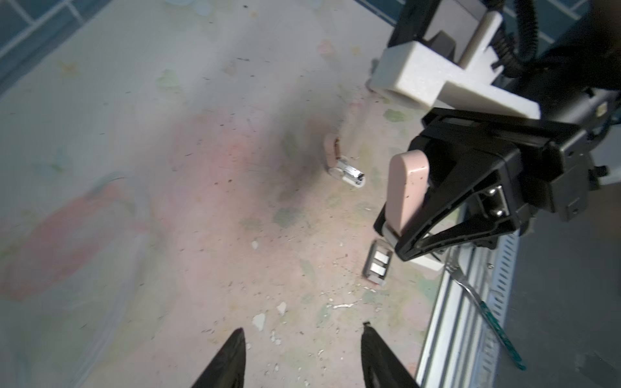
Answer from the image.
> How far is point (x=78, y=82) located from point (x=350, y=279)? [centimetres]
50.0 centimeters
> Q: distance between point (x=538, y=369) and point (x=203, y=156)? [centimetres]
65.4 centimeters
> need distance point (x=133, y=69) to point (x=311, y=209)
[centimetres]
35.4 centimeters
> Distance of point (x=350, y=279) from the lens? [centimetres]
34.4 centimeters
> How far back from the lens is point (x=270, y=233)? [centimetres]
33.5 centimeters
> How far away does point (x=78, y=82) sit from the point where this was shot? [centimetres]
32.8 centimeters
